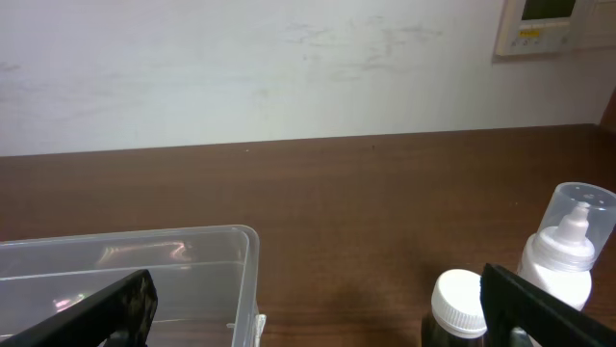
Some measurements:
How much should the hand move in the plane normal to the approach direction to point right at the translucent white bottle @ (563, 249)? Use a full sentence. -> The gripper should go 152 mm to the right and 46 mm down.
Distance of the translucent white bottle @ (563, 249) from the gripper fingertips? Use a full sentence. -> Measured at the fingertips, my distance to the translucent white bottle @ (563, 249) is 176 mm.
